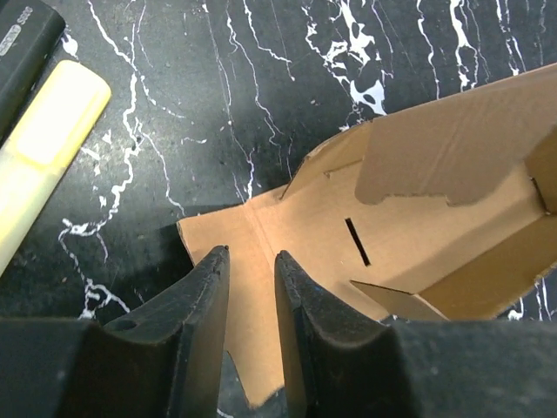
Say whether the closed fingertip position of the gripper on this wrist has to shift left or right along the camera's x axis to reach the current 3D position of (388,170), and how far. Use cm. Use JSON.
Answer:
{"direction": "right", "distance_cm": 6.0}

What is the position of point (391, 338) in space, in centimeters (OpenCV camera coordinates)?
(1.0, 1.2, 3.4)

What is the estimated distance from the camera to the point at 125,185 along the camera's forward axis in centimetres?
17.2

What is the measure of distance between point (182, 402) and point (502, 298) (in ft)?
0.623

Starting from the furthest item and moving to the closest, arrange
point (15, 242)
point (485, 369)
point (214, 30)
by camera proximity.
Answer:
point (214, 30)
point (15, 242)
point (485, 369)

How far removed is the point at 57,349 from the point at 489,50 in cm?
35.1

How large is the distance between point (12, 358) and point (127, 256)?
15.0 cm

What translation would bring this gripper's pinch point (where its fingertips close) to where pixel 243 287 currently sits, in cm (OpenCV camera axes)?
(-0.6, 1.8, 3.0)

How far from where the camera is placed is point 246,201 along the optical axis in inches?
7.92

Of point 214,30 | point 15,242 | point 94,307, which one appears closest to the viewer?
point 15,242

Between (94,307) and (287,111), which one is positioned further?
(287,111)

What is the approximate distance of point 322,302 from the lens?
91 millimetres

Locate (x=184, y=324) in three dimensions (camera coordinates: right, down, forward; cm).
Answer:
(-1.9, 2.3, 7.4)

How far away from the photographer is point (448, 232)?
0.804 ft

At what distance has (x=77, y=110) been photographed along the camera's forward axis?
0.149 m

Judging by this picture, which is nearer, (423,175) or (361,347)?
(361,347)

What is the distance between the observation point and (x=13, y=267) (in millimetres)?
150

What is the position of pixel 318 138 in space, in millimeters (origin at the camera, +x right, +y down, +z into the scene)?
(23, -41, 224)

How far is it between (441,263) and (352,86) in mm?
123

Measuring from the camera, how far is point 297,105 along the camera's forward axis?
216 mm

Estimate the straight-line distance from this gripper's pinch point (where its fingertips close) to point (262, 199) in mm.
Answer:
60

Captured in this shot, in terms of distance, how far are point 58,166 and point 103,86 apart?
39 millimetres

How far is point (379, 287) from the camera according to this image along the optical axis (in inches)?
8.04

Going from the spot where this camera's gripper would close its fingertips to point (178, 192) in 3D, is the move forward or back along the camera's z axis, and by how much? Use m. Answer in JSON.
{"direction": "forward", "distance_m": 0.035}

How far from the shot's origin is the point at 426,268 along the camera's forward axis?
23.5 cm
